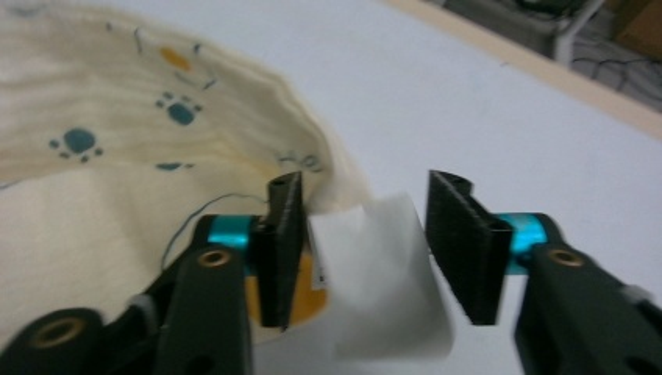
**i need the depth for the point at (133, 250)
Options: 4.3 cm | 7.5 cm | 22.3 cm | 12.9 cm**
12.9 cm

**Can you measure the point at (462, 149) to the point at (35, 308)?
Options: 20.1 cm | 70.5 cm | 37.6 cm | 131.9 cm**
20.1 cm

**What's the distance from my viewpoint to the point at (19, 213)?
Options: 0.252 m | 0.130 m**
0.130 m

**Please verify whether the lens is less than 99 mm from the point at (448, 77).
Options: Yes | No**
No

